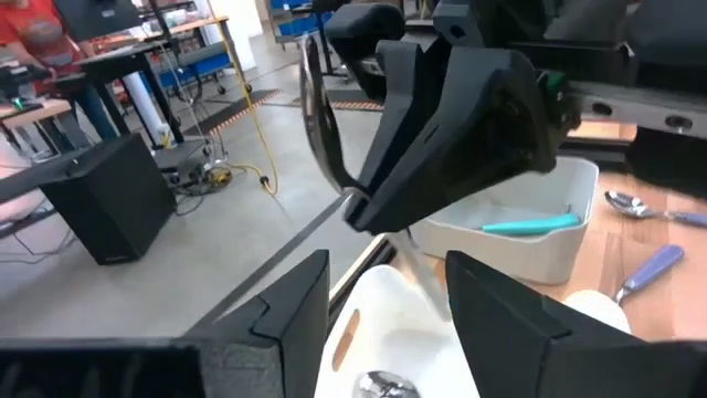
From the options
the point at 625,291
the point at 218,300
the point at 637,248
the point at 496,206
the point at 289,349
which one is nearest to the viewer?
the point at 289,349

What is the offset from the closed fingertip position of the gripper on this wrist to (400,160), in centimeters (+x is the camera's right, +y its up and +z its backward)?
(0.6, 3.4, -2.3)

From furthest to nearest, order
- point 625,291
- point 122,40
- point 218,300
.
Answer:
point 122,40 > point 218,300 > point 625,291

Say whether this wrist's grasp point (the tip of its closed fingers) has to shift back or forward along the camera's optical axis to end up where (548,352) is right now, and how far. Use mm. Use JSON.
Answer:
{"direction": "back", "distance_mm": 50}

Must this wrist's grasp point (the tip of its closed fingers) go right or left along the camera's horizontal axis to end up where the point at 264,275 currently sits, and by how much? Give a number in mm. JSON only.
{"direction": "left", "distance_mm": 458}

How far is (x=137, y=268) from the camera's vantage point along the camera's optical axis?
1989mm

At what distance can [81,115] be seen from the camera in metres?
2.535

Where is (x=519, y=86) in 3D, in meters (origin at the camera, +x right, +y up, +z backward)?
(0.050, 0.036, -0.110)

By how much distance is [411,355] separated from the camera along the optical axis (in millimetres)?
321

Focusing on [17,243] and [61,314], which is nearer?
[61,314]

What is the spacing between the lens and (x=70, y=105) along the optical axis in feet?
6.899

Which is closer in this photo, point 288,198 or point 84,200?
point 84,200

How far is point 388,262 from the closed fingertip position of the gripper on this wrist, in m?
0.334

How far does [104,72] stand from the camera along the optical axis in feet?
8.239

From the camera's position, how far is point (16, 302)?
190.9 centimetres

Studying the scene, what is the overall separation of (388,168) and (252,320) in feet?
0.301

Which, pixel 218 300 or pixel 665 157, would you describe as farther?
pixel 218 300

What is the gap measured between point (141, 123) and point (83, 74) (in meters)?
0.751

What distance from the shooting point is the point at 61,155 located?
2272mm

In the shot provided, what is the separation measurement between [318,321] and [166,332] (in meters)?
1.777

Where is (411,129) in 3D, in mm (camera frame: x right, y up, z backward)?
(22, 30, -147)

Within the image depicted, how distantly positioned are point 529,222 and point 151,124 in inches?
135.54

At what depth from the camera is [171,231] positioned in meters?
2.248

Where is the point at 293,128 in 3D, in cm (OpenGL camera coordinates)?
(-59.5, 69.1, -336.5)

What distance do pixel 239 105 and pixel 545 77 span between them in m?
4.424

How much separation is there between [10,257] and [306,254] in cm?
206.6

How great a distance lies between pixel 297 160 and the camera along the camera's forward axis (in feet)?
9.093
